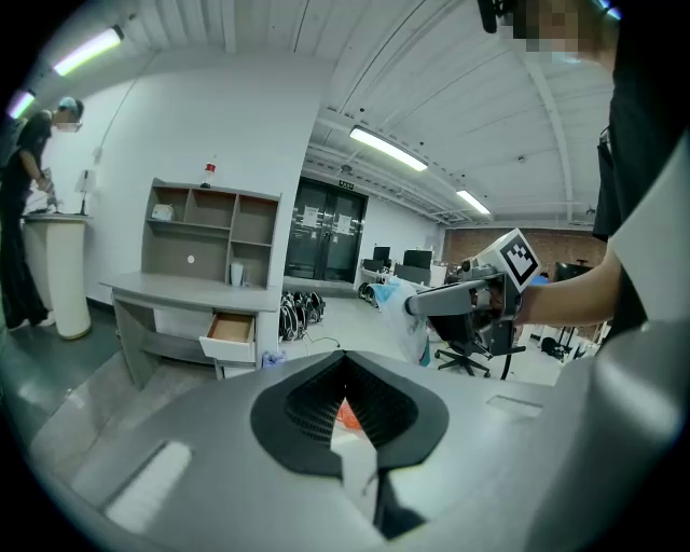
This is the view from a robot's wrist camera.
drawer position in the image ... (229, 327)
